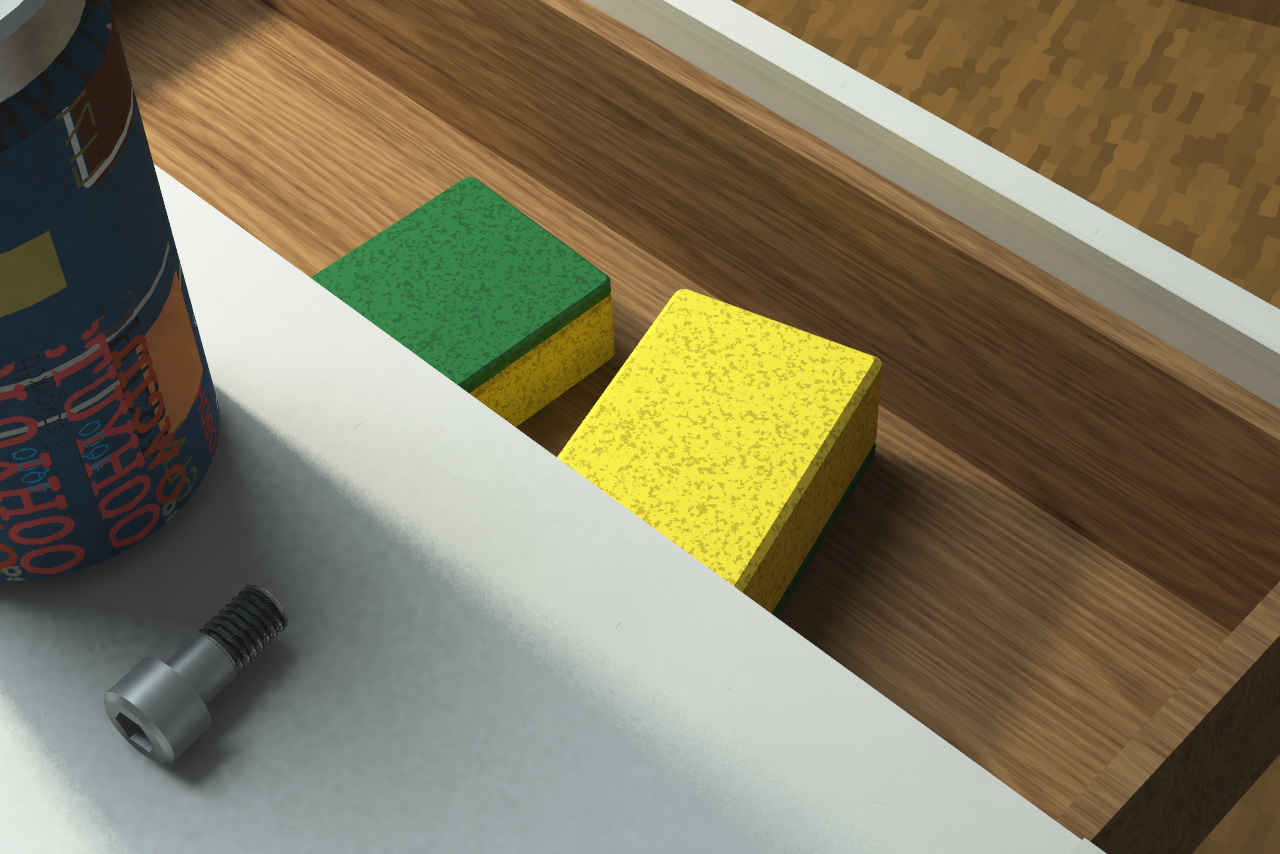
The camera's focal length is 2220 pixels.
Looking through the camera, the spot at (x=54, y=378) is about 41.9 centimetres away.
Looking through the camera, the bolt at (x=192, y=677) is about 43.1 centimetres away.
Looking through the camera, the spot at (x=428, y=661) is about 44.9 centimetres away.
Looking through the camera, the spot at (x=185, y=235) is about 53.1 centimetres away.
Looking through the camera, the spot at (x=822, y=319) is about 62.0 centimetres away.
Looking through the camera, the spot at (x=651, y=342) is about 58.8 centimetres away.
